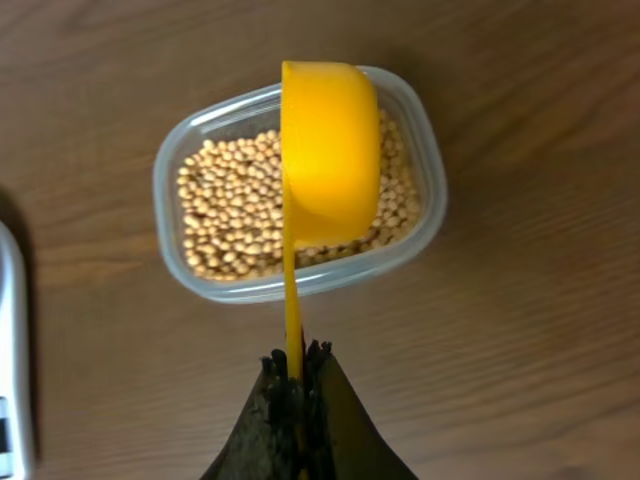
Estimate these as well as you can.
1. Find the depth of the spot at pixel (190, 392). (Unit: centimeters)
29.2 cm
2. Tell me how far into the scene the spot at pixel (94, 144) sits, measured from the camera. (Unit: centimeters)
34.9 cm
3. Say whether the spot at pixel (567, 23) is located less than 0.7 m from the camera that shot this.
yes
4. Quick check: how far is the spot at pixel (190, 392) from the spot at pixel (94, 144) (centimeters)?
21.9 cm
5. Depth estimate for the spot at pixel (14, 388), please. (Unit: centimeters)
29.0 cm
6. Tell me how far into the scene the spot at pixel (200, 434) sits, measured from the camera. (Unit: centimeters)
28.4 cm
